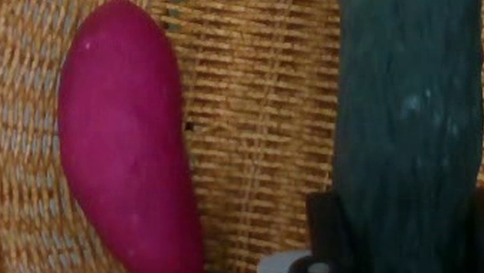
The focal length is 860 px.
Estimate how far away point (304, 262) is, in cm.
14.9
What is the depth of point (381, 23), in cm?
17.3
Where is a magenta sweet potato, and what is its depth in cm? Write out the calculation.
Pixel: (132, 150)
Edges: (62, 161), (183, 143)
Apparent size = √((183 - 62)² + (161 - 143)²) = 122 px
Real size ≈ 4.5 cm
Depth = focal length × real size / apparent size = 860 × 4.5 / 122 = 31.7 cm
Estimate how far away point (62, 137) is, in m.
0.319
